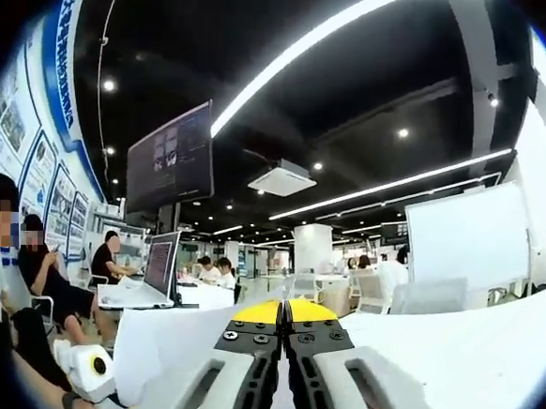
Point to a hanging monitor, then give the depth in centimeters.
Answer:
[171,158], 69.4 centimeters

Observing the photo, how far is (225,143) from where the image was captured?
10.481 feet

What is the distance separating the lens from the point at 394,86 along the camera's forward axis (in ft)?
6.140

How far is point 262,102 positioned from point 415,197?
15.443 feet

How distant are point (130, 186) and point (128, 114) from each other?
2556 mm

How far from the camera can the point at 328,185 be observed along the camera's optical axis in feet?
14.311

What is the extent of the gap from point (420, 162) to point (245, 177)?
148.45 inches

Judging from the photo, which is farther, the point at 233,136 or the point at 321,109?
the point at 233,136

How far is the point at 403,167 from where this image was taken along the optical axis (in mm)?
3427

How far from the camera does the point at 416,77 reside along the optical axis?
5.322 ft

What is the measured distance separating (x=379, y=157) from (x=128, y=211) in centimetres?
377.8

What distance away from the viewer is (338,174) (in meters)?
3.962

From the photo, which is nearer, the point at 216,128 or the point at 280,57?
the point at 280,57

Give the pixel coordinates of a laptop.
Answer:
(159, 264)

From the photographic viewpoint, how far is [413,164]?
3.288 metres

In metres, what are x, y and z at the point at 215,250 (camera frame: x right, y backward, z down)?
(-1.572, -5.103, 1.244)

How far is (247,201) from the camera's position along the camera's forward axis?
5.116 m

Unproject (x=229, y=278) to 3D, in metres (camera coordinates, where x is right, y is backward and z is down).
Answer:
(-0.637, -2.660, 1.051)

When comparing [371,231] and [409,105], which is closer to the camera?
[409,105]

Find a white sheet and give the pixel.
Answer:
[171,346]
